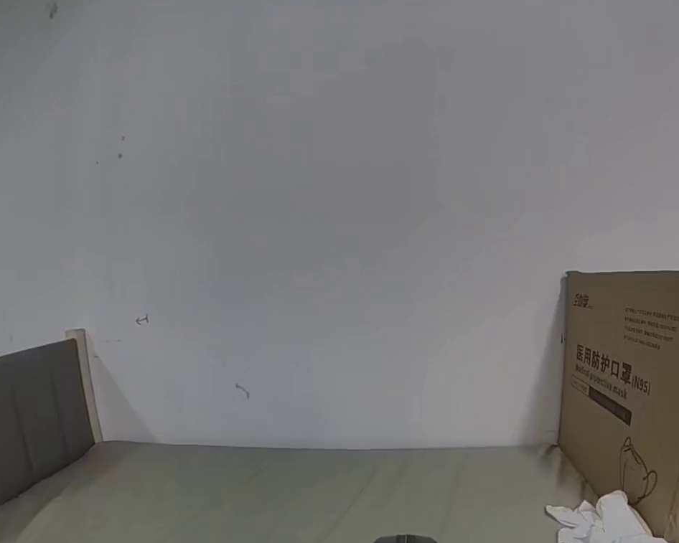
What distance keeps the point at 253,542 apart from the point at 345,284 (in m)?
0.687

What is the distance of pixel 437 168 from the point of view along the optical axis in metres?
1.078

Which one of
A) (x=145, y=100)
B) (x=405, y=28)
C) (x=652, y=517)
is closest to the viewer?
(x=652, y=517)

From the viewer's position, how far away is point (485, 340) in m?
1.042

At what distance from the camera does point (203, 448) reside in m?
1.106

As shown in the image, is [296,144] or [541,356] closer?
[541,356]

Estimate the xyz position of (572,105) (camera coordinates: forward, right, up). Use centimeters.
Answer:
(101.8, 63.8, 52.2)

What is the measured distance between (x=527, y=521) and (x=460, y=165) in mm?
890

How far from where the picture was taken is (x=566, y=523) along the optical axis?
0.568 meters

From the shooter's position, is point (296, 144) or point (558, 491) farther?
point (296, 144)

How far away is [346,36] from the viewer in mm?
1135

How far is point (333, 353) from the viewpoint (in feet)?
3.631

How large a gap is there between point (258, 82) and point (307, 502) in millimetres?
1148

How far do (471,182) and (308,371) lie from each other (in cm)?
68.4

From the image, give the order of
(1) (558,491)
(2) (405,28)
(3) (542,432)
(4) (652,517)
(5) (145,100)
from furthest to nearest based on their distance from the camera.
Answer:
(5) (145,100) > (2) (405,28) > (3) (542,432) > (1) (558,491) > (4) (652,517)

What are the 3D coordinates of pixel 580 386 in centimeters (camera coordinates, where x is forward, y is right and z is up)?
(86.4, 59.8, -26.6)

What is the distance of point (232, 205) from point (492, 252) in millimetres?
735

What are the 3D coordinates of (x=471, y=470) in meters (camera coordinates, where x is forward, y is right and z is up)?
(0.864, 0.317, -0.474)

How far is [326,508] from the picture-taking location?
2.393ft

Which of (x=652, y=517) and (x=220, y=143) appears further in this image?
(x=220, y=143)

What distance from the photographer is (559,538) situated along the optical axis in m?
0.530

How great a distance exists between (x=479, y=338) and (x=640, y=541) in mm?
676

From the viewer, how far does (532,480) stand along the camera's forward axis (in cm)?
77.3
